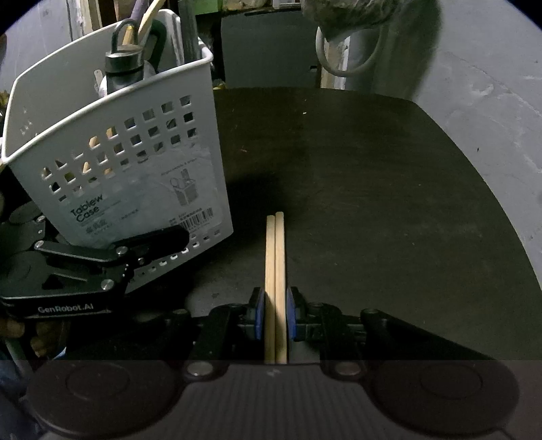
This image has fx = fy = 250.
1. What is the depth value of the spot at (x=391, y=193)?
Approximately 24.4 centimetres.
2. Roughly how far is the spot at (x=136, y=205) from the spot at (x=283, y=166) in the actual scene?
Approximately 17.6 centimetres.
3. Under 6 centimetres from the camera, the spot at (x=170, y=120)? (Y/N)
N.
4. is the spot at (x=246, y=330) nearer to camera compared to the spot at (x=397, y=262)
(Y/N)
Y.
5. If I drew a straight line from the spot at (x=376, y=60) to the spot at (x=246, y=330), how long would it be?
Approximately 70.4 centimetres.
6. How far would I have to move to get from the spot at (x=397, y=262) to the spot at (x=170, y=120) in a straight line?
Approximately 19.4 centimetres.
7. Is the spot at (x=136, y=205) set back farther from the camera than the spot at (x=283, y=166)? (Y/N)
N.
